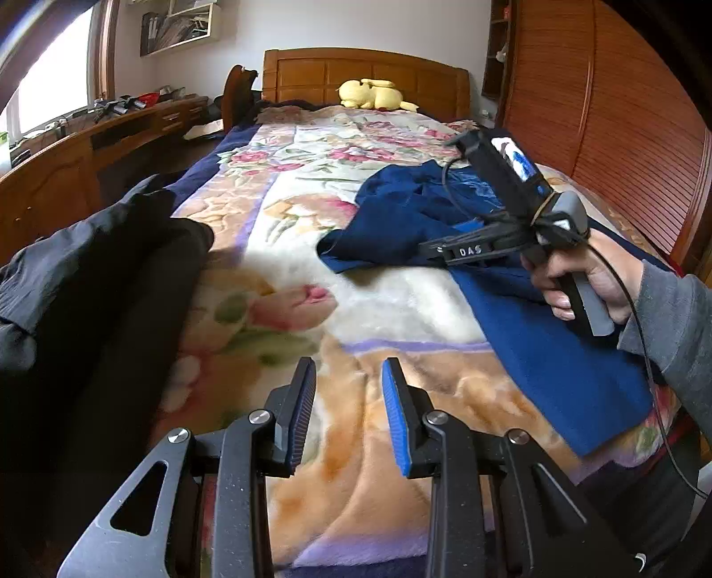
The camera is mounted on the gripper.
So how far away from us is the wooden headboard @ x=365, y=71 in this picture?
132.4 centimetres
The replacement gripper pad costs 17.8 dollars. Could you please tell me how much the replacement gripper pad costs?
The replacement gripper pad costs 17.8 dollars.
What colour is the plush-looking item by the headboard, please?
Pale yellow
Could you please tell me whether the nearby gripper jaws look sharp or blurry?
The nearby gripper jaws look sharp and clear.
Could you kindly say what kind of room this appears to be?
A bedroom
